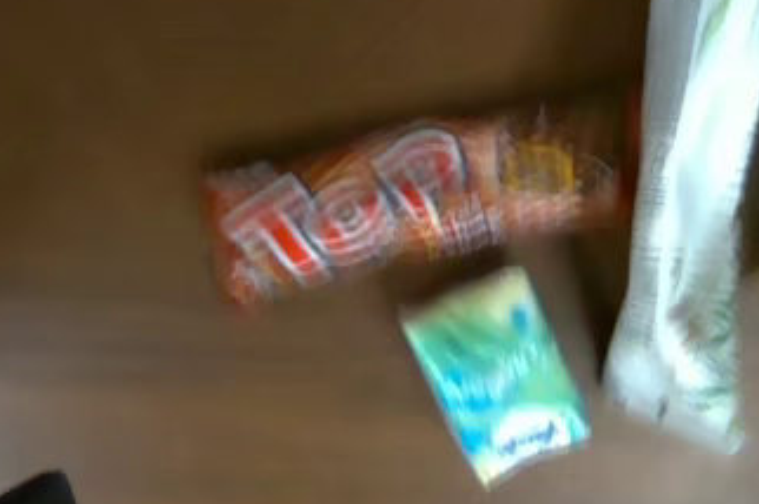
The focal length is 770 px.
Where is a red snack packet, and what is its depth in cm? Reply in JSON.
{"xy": [444, 187], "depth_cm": 29.1}
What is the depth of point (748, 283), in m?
0.330
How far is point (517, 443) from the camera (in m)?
0.306
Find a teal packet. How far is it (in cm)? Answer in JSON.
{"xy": [479, 335], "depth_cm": 29.6}
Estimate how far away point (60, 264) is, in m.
0.297
